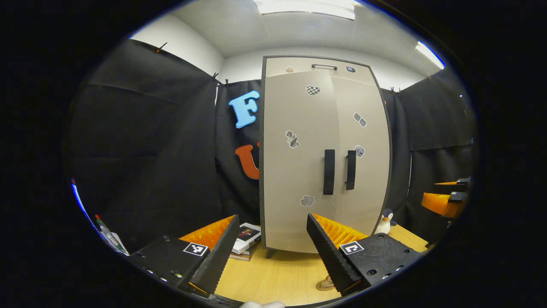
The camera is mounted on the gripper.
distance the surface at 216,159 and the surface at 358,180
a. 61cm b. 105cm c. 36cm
b
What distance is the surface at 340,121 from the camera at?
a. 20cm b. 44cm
b
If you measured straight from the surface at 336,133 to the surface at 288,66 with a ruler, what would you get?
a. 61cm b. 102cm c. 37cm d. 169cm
c
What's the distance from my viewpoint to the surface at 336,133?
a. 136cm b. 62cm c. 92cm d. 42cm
d
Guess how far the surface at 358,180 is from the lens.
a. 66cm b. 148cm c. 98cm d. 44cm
d
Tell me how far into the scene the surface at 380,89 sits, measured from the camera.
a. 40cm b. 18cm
a
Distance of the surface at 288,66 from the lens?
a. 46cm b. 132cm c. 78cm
a
